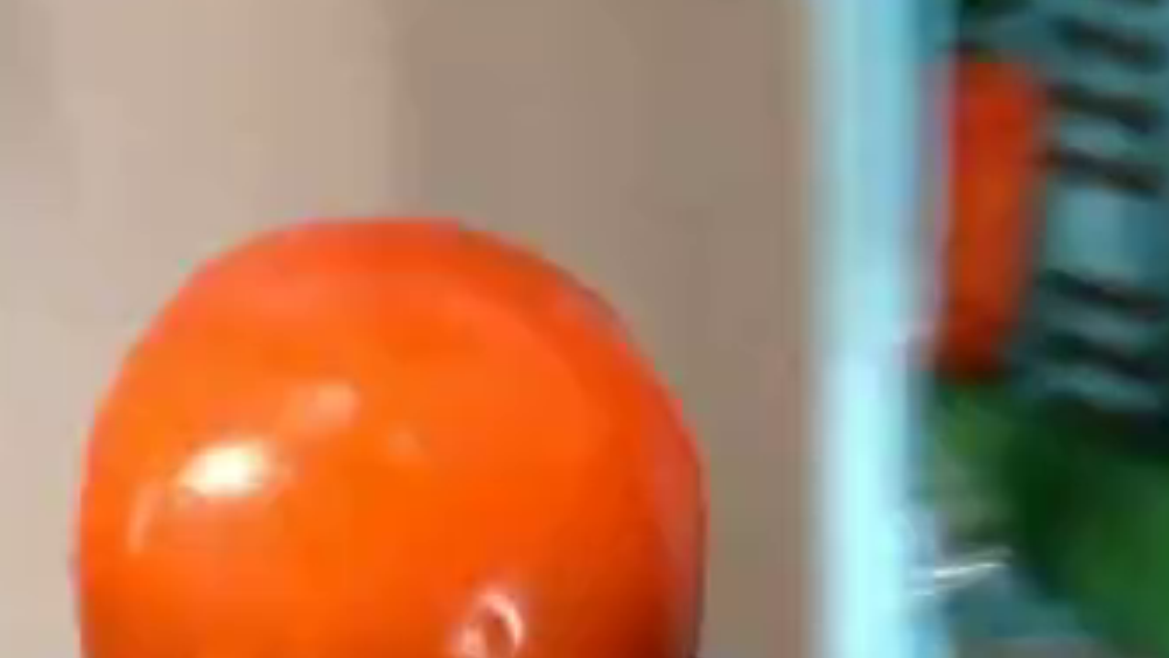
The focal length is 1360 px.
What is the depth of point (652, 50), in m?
0.39
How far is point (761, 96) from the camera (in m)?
0.39
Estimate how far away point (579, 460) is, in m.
0.13
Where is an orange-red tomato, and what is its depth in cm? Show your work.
Location: (390, 561)
Edges: (82, 605), (698, 605)
Size in pixels = 698 - 82 = 616 px
Physical size ≈ 6.3 cm
Distance from the camera = focal length * physical size / size in pixels = 1360 * 6.3 / 616 = 13.9 cm
